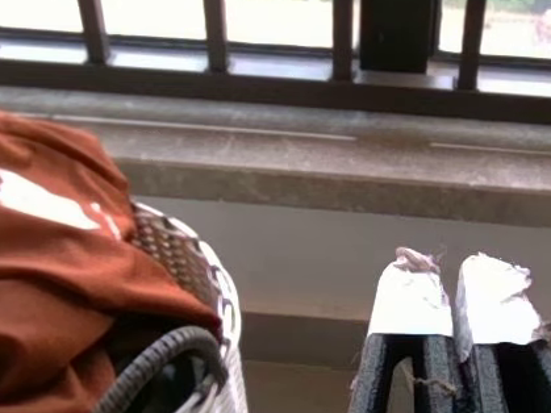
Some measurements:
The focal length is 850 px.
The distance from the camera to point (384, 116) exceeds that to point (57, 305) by 16.5 inches.
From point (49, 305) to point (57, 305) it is 0.2 inches.
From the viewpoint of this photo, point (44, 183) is 24.1 inches away.
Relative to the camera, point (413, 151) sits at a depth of 34.8 inches.
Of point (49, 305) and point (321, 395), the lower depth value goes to point (49, 305).
